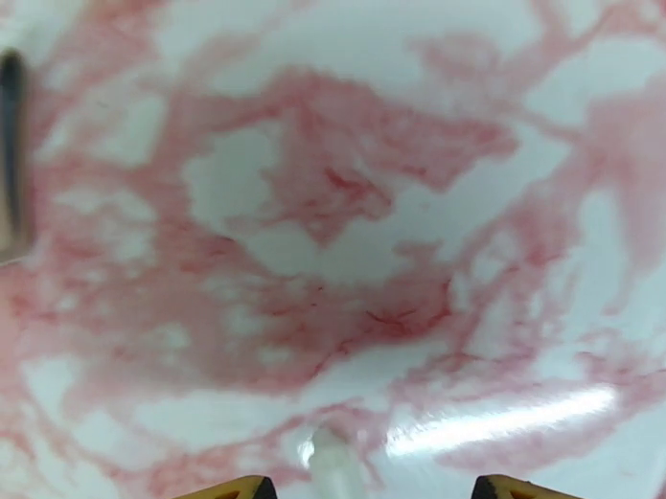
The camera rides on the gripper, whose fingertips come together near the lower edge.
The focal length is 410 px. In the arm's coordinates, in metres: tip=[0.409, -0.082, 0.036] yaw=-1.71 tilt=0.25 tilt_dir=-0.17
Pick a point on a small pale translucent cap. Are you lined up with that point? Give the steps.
Small pale translucent cap: pixel (341, 484)
Going straight down, the gripper lands at: (381, 432)
Error right in the image ≈ -0.013 m
Error up in the image ≈ -0.021 m
Image right, in the arm's axes = (cos(yaw), sin(yaw)) = (cos(-1.71), sin(-1.71)) = (-0.139, -0.990)
Image up, in the arm's axes = (-sin(yaw), cos(yaw)) = (0.990, -0.139)
Move = error right × image right + error up × image up = -0.013 × (-0.139, -0.990) + (-0.021) × (0.990, -0.139) = (-0.019, 0.016) m
Target = tip + move = (0.409, -0.082) + (-0.019, 0.016) = (0.390, -0.066) m
Distance to move = √((-0.019)² + 0.016²) = 0.025 m
Lined up (within 0.02 m)? 0.025 ≥ 0.02, so no
